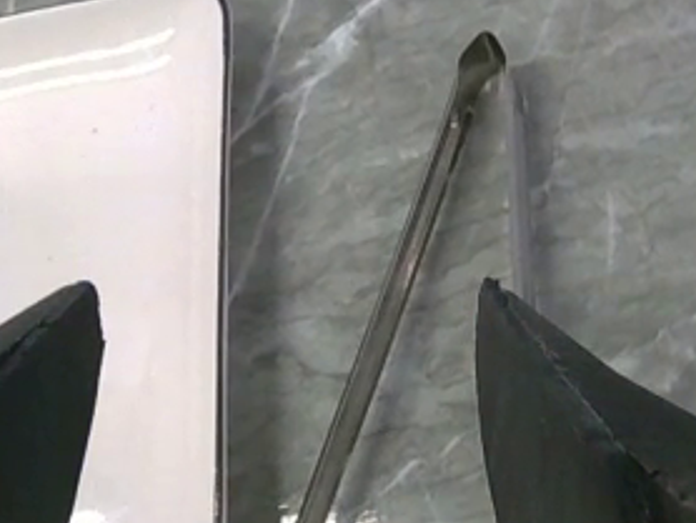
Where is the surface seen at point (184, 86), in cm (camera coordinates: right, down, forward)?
(-6.4, -6.8, 37.8)

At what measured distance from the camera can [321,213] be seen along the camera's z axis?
0.36 metres

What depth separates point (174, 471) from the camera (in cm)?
31.9

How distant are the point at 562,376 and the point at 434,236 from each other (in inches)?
9.63

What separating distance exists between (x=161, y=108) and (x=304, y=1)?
76mm

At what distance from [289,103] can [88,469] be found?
0.510 ft

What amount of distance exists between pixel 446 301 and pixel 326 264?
46 mm

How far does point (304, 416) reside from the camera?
1.103 feet

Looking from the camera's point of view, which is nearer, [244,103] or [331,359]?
[331,359]

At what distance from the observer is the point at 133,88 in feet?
1.28

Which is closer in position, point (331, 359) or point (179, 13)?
point (331, 359)

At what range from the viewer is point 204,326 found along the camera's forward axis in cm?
32.5

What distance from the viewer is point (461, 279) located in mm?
341

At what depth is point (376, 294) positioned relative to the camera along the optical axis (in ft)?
1.14

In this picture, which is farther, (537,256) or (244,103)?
(244,103)

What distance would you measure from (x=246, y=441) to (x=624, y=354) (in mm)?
128

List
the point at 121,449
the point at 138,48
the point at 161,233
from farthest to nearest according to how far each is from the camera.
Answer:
the point at 138,48
the point at 161,233
the point at 121,449

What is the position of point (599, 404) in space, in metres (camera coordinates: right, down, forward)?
(0.025, 0.014, 0.099)

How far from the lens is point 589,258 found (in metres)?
0.33

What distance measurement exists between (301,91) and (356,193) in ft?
0.17

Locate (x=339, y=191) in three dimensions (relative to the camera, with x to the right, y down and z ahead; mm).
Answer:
(-3, -26, 366)

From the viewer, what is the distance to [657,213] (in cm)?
33.4

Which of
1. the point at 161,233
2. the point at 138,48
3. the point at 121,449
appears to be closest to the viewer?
the point at 121,449
